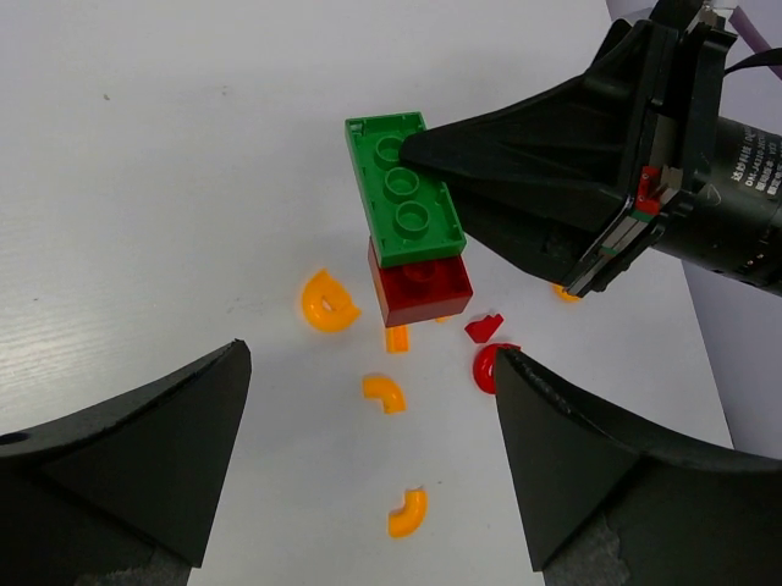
tool tip to the red block at (x=417, y=292) along axis ... 3.0 centimetres
the green lego block at (x=408, y=206) distance to camera ... 17.4 centimetres
L/R of the green lego block at (x=408, y=206) w.r.t. gripper ... right
lateral correction for the red block at (x=417, y=292) ... right
